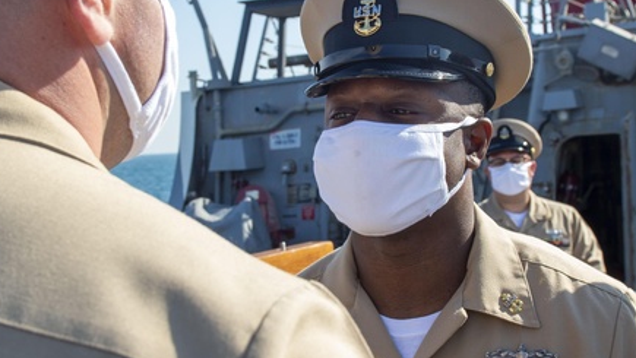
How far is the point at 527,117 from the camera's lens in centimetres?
849

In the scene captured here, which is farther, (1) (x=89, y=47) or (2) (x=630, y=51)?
(2) (x=630, y=51)

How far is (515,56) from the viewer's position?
2.60m

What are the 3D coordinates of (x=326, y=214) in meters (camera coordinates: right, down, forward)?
(0.09, 0.35, 9.86)

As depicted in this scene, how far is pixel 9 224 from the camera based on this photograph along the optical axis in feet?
2.87

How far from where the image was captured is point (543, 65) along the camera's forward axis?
8.14 metres

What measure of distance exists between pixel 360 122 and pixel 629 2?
26.1 ft

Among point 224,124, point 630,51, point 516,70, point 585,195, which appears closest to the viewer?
point 516,70

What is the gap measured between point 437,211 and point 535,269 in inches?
10.7

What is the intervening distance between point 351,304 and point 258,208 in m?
7.62

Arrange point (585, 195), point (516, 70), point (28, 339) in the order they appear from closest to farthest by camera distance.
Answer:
point (28, 339)
point (516, 70)
point (585, 195)

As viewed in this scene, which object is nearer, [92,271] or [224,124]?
[92,271]

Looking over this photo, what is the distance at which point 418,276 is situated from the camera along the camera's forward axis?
2393 mm

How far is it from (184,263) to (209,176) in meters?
10.3

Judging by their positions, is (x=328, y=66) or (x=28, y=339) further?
(x=328, y=66)

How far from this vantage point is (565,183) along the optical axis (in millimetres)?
8648

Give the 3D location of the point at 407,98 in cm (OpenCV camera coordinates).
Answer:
(22, -20, 245)

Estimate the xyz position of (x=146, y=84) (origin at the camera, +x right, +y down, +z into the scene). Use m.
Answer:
(-0.20, -0.11, 1.14)

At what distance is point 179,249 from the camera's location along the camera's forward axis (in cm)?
89

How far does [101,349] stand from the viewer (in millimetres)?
819

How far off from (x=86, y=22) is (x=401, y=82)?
1.50 meters

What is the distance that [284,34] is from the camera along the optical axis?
1161 cm

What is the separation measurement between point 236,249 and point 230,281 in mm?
92
